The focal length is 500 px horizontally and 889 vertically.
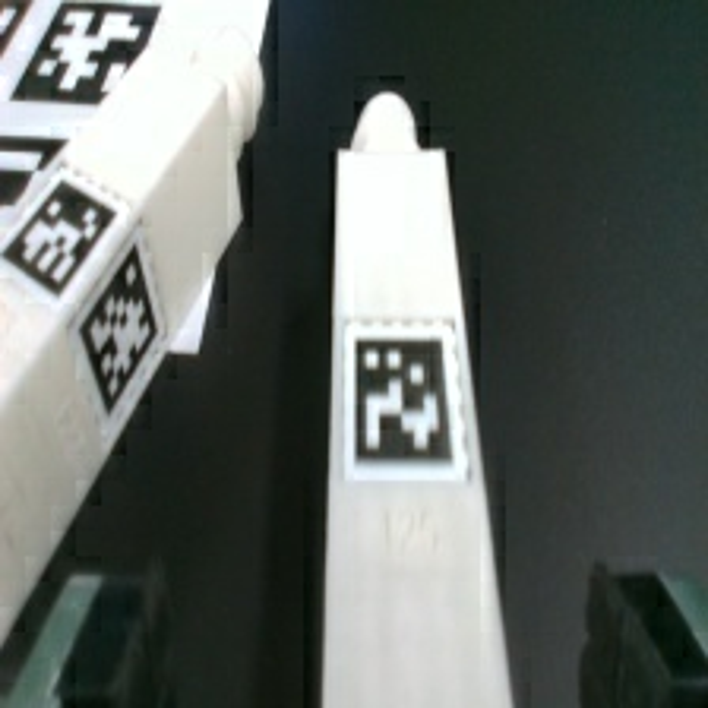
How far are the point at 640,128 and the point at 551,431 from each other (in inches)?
4.07

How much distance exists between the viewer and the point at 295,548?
126mm

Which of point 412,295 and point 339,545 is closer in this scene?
point 339,545

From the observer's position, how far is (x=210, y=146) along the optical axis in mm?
152

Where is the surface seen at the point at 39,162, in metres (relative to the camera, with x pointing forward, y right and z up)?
(0.187, -0.119, 0.039)

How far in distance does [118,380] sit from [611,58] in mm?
210

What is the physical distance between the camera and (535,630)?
0.386 ft

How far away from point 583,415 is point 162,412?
120 millimetres

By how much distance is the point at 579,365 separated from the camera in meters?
0.15

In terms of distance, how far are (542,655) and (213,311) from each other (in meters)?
0.11

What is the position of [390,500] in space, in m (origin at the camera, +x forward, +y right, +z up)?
(0.097, 0.006, -0.017)

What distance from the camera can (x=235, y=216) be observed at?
0.17 metres

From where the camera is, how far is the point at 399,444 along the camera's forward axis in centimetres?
10.2

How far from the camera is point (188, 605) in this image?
120 millimetres

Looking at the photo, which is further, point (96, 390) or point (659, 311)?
point (659, 311)

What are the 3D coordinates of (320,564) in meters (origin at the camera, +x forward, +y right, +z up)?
(0.124, -0.010, -0.030)

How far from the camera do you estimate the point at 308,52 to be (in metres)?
0.22

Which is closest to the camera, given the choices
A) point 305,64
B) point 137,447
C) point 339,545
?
point 339,545

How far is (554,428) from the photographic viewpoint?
5.56 inches

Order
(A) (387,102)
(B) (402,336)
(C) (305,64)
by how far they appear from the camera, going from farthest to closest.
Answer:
(C) (305,64)
(A) (387,102)
(B) (402,336)

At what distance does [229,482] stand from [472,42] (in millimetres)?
159

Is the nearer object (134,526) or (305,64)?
(134,526)

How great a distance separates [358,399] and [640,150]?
0.486 ft
